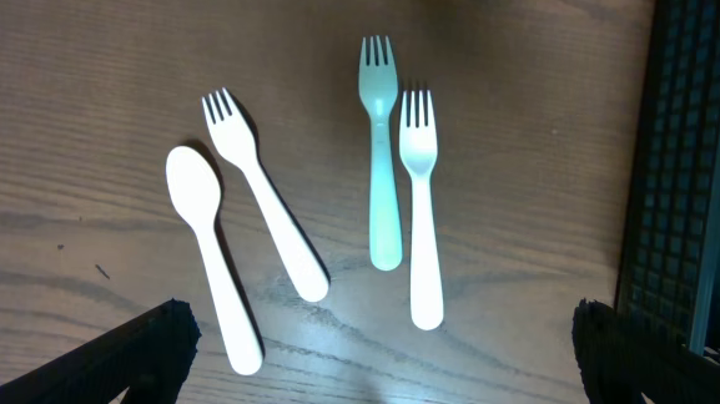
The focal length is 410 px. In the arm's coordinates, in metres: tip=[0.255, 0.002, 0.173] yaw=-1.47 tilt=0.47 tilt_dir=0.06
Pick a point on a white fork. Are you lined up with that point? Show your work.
White fork: at (422, 216)
Where the gripper would land: (371, 234)
Gap right in the image ≈ 0.034 m
Gap up in the image ≈ 0.013 m
Image right, in the arm's axes = (cos(yaw), sin(yaw)) = (cos(-1.47), sin(-1.47)) = (0.101, -0.995)
Image up, in the arm's axes = (-sin(yaw), cos(yaw)) = (0.995, 0.101)
Move = gap right · image right + gap up · image up = 0.034 · (0.101, -0.995) + 0.013 · (0.995, 0.101) = (0.016, -0.033) m
New position = tip + move = (0.255, 0.002) + (0.016, -0.033) = (0.271, -0.031) m
Distance to move = √(0.016² + (-0.033)²) = 0.037 m
Lined up (within 0.02 m)? 0.037 ≥ 0.02, so no
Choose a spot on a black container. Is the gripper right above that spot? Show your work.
Black container: at (700, 142)
Where the gripper would land: (371, 234)
Gap right in the image ≈ 0.179 m
Gap up in the image ≈ 0.059 m
Image right, in the arm's axes = (cos(yaw), sin(yaw)) = (cos(-1.47), sin(-1.47)) = (0.101, -0.995)
Image up, in the arm's axes = (-sin(yaw), cos(yaw)) = (0.995, 0.101)
Move = gap right · image right + gap up · image up = 0.179 · (0.101, -0.995) + 0.059 · (0.995, 0.101) = (0.077, -0.172) m
New position = tip + move = (0.255, 0.002) + (0.077, -0.172) = (0.332, -0.170) m
Distance to move = √(0.077² + (-0.172)²) = 0.188 m
Lined up (within 0.02 m)? 0.188 ≥ 0.02, so no
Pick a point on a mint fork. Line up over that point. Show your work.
Mint fork: at (377, 168)
Where the gripper would land: (371, 234)
Gap right in the image ≈ 0.004 m
Gap up in the image ≈ 0.045 m
Image right, in the arm's axes = (cos(yaw), sin(yaw)) = (cos(-1.47), sin(-1.47)) = (0.101, -0.995)
Image up, in the arm's axes = (-sin(yaw), cos(yaw)) = (0.995, 0.101)
Move = gap right · image right + gap up · image up = 0.004 · (0.101, -0.995) + 0.045 · (0.995, 0.101) = (0.045, 0.001) m
New position = tip + move = (0.255, 0.002) + (0.045, 0.001) = (0.300, 0.003) m
Distance to move = √(0.045² + 0.001²) = 0.045 m
Lined up before the move (within 0.02 m)? 0.045 ≥ 0.02, so no
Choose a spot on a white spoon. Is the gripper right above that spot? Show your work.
White spoon: at (209, 261)
Where the gripper would land: (371, 234)
Gap right in the image ≈ -0.111 m
Gap up in the image ≈ -0.020 m
Image right, in the arm's axes = (cos(yaw), sin(yaw)) = (cos(-1.47), sin(-1.47)) = (0.101, -0.995)
Image up, in the arm's axes = (-sin(yaw), cos(yaw)) = (0.995, 0.101)
Move = gap right · image right + gap up · image up = -0.111 · (0.101, -0.995) + (-0.020) · (0.995, 0.101) = (-0.031, 0.108) m
New position = tip + move = (0.255, 0.002) + (-0.031, 0.108) = (0.224, 0.110) m
Distance to move = √((-0.031)² + 0.108²) = 0.112 m
Lined up (within 0.02 m)? 0.112 ≥ 0.02, so no
